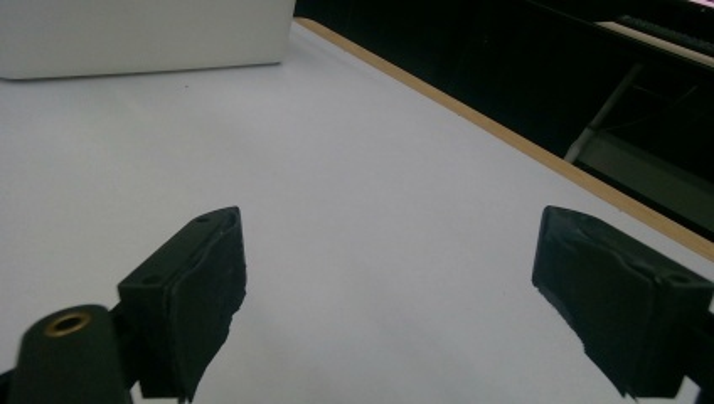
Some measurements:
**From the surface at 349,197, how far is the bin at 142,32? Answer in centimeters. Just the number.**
23.0

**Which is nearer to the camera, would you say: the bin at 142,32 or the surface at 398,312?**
surface at 398,312

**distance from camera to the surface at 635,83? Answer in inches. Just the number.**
53.1

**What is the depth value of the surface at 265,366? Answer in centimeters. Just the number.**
16.6

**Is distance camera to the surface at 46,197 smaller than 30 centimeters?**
Yep

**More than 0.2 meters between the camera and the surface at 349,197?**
Yep

